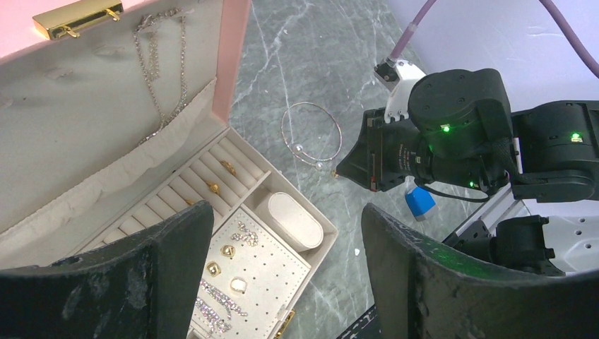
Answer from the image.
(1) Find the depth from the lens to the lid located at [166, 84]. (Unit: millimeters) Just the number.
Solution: 223
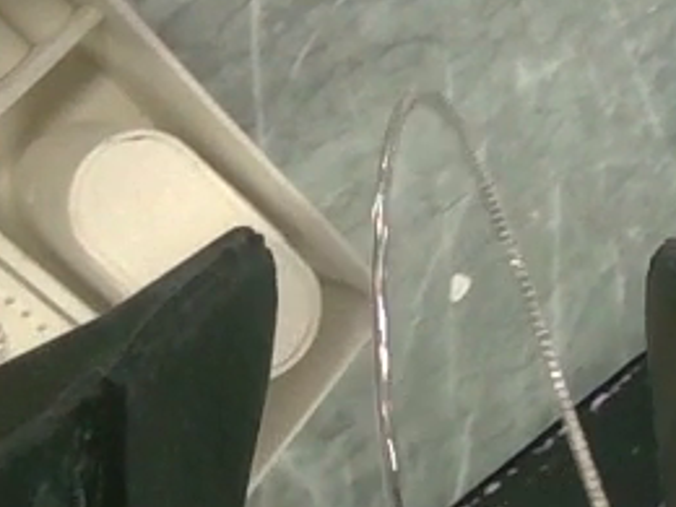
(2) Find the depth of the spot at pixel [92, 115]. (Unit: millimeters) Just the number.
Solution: 256
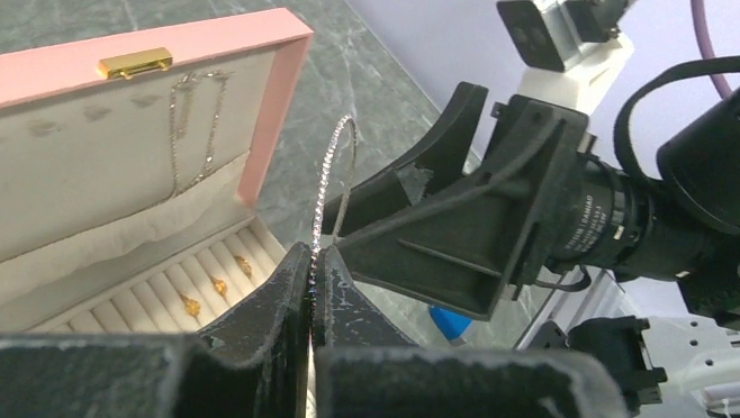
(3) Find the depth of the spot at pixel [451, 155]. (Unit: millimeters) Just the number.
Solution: 272
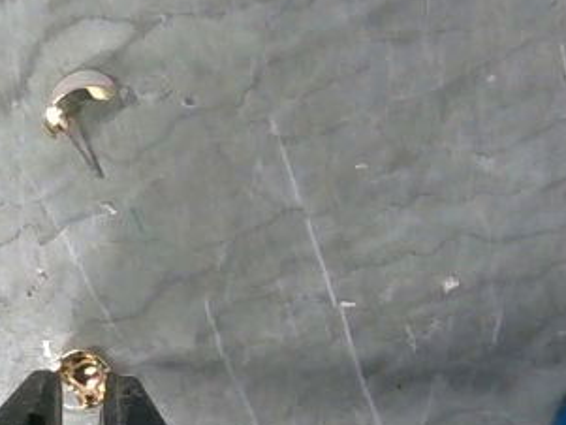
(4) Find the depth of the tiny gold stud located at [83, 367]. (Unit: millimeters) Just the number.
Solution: 155
